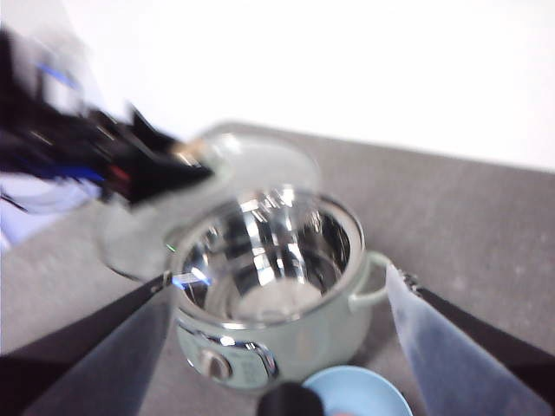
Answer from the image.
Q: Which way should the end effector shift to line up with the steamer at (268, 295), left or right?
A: left
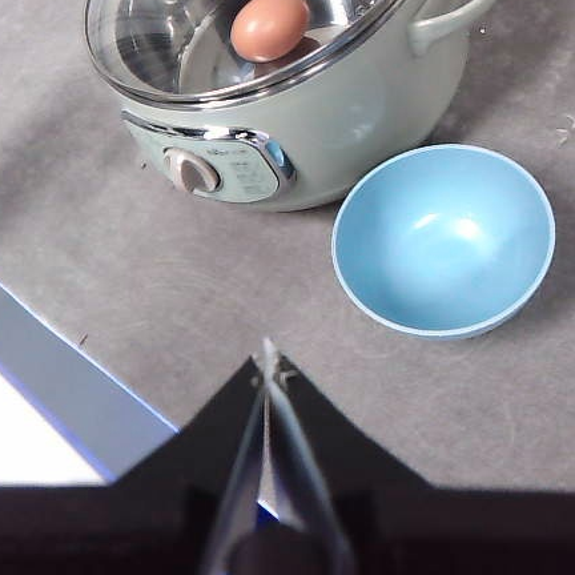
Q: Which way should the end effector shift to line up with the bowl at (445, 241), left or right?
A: right
